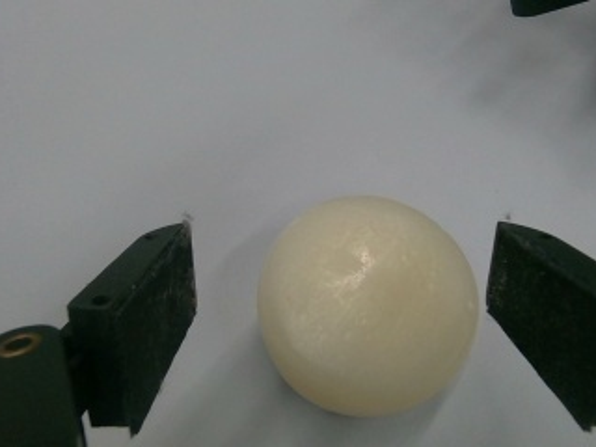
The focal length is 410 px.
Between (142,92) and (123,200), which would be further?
(142,92)

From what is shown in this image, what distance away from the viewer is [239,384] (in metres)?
0.134

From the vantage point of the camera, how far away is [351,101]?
0.680 ft

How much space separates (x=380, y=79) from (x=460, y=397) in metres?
0.160

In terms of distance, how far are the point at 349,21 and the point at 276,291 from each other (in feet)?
0.637

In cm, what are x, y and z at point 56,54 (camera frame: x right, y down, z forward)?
(-13.3, -9.3, 22.2)

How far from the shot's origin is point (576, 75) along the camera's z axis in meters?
0.224

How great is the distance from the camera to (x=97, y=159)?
18.3 cm

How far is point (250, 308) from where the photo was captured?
148 millimetres

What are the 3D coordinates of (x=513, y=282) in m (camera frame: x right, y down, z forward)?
(0.048, 0.013, 0.090)

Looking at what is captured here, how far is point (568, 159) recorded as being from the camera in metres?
0.191

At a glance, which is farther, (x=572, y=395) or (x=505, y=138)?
(x=505, y=138)

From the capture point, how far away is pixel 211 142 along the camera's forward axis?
7.48 inches

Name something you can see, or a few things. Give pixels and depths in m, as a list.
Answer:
- cream-coloured ball (367,304): 0.111 m

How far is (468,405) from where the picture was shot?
5.23 inches

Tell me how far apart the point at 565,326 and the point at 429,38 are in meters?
0.209

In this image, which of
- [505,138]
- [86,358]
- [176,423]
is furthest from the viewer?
[505,138]

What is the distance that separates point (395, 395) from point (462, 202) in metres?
0.099
